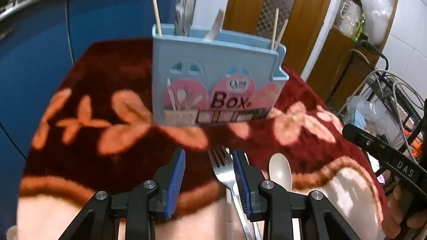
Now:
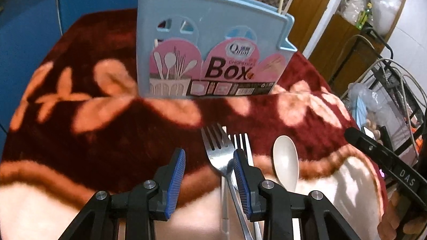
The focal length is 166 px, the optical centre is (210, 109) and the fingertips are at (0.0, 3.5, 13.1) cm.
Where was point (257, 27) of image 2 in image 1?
[251, 64]
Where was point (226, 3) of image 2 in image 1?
[225, 48]
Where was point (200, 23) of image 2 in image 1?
[204, 65]
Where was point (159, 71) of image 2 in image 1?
[172, 104]
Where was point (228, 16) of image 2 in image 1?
[227, 58]
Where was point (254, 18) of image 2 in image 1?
[248, 58]
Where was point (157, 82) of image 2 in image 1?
[170, 113]
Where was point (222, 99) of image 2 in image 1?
[225, 126]
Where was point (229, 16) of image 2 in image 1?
[228, 58]
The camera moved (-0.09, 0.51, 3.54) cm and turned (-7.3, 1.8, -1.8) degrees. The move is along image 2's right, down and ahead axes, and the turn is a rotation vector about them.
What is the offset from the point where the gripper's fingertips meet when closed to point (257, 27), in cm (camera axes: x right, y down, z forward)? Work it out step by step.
Match in image 1: (251, 64)
Lens distortion: too large to triangulate
Estimated depth ≈ 13.9 cm
Right of the camera ≈ 4.4 cm
Down from the camera ≈ -7.8 cm
Offset = (right, down, depth) - fingertips = (4.4, -7.8, 13.9) - (0.0, 3.5, 13.1) = (4.4, -11.3, 0.8) cm
Between the fingers? no
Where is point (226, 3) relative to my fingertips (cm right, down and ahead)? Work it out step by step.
Match in image 1: (225, 48)
Lens distortion: too large to triangulate
Estimated depth ≈ 11.5 cm
Right of the camera ≈ 1.3 cm
Down from the camera ≈ -8.7 cm
Offset = (right, down, depth) - fingertips = (1.3, -8.7, 11.5) - (0.0, 3.5, 13.1) = (1.3, -12.2, -1.6) cm
Between the fingers? no
